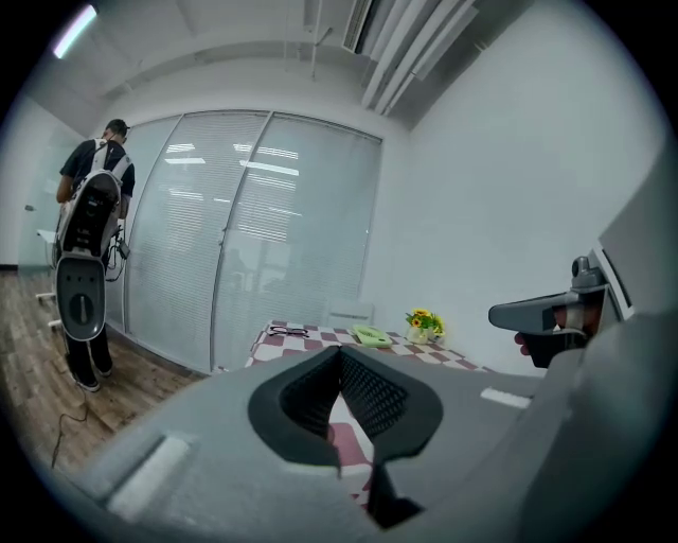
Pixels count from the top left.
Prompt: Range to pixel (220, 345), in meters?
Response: 1.012 meters.

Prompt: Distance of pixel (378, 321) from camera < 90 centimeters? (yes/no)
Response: No.

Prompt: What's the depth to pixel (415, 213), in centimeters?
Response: 109.7 centimeters.

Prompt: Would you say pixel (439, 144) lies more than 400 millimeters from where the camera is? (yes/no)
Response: Yes.

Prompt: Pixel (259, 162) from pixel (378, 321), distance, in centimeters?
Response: 161.5 centimeters.

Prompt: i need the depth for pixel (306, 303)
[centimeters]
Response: 114.6 centimeters.

